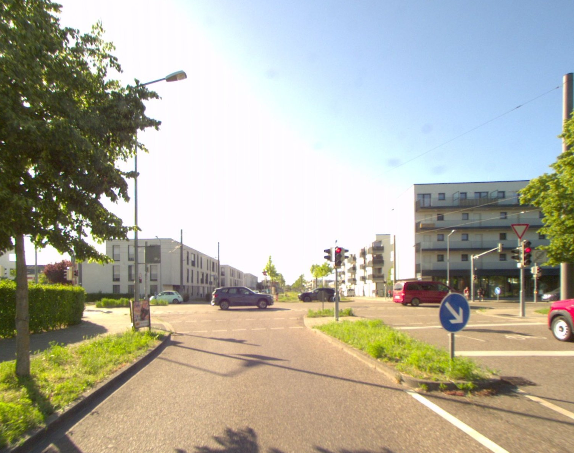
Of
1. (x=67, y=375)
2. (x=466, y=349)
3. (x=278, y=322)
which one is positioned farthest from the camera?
(x=278, y=322)

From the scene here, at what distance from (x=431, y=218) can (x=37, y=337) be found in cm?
5121

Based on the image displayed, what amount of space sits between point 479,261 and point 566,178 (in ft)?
125

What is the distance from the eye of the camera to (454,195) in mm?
52657

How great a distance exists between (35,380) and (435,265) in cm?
5230

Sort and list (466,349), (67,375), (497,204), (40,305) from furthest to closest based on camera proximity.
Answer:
(497,204) > (40,305) > (466,349) > (67,375)

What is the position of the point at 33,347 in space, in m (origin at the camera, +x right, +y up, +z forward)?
(-6.83, -3.17, 8.20)

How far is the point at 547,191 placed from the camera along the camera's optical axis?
1914 cm

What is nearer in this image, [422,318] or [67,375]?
[67,375]

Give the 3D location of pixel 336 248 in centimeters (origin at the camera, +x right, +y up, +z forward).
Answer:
(200, -101, 1485)

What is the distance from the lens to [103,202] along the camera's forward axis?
5005mm

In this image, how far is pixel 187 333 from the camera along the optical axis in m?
12.1

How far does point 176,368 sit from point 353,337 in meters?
4.91

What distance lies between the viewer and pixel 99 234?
5868 millimetres

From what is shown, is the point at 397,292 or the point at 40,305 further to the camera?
the point at 397,292

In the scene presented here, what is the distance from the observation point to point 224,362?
7.26 meters

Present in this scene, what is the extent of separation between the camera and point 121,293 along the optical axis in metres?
42.9

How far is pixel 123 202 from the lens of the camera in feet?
17.2

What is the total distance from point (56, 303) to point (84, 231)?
7043mm

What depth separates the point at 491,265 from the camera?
50918 millimetres

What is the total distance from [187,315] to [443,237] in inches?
1680

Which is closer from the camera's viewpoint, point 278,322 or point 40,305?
point 40,305

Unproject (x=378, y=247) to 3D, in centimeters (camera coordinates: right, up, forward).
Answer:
(1877, -481, 7565)
